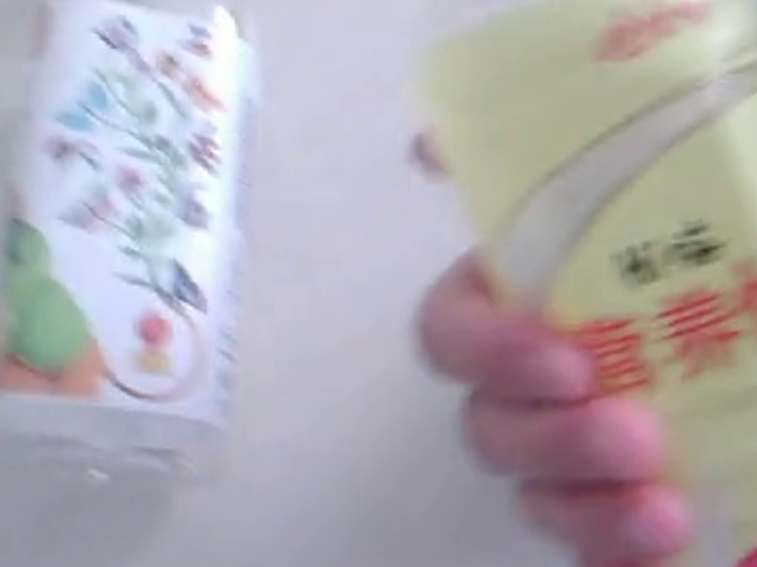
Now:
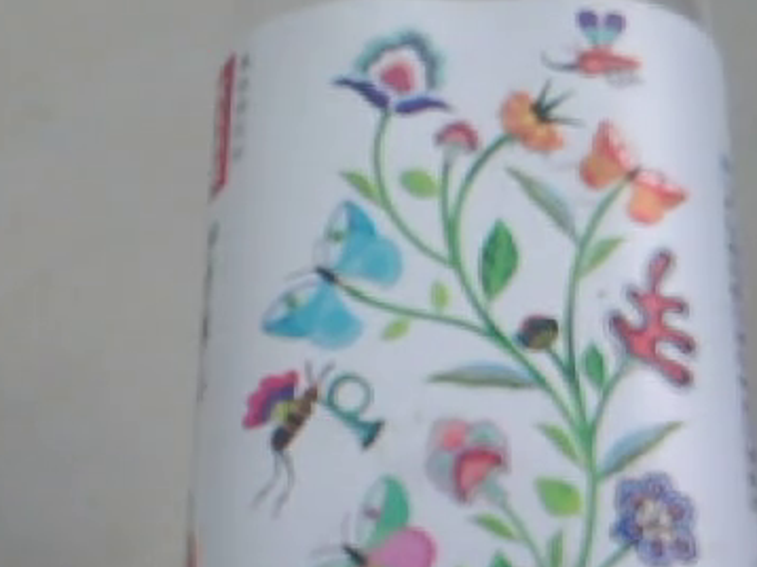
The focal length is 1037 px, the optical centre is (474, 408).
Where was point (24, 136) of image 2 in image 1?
out of view
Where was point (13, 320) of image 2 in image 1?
out of view
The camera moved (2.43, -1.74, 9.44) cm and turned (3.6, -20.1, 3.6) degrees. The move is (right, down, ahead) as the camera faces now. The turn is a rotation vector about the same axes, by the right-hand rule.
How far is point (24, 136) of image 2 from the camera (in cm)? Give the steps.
Match in image 1: out of view, so can't triangulate
Depth ≈ 29.3 cm
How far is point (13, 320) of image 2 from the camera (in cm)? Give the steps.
Match in image 1: out of view, so can't triangulate
Depth ≈ 28.0 cm
